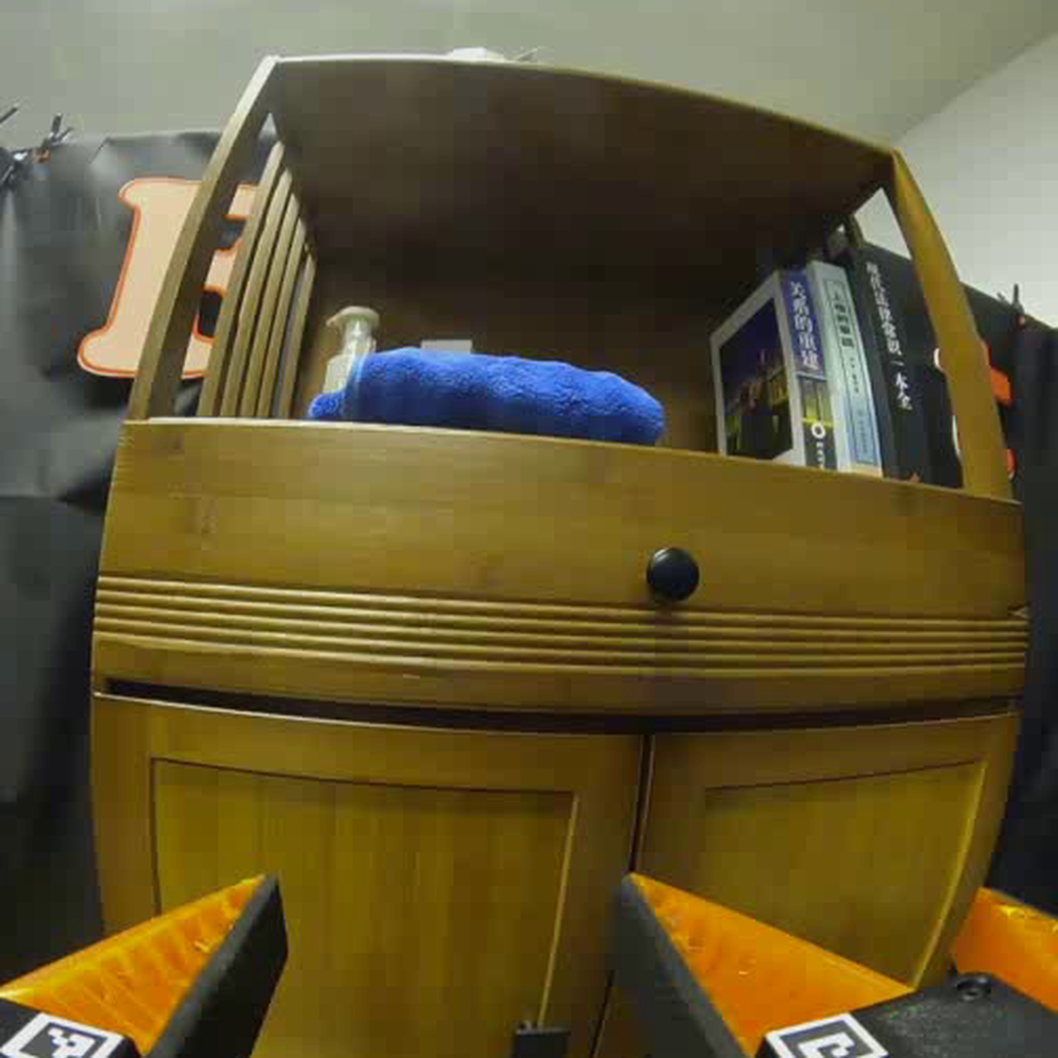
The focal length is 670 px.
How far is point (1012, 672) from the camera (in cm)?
29.9
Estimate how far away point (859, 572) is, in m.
0.301
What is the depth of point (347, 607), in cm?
29.1
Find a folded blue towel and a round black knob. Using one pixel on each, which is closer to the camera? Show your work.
Folded blue towel: at (496, 393), depth ≈ 33.4 cm
Round black knob: at (672, 576), depth ≈ 28.7 cm
Depths: 28.7 < 33.4
Closer: round black knob
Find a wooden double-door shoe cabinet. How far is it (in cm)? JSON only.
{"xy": [559, 651], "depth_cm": 29.2}
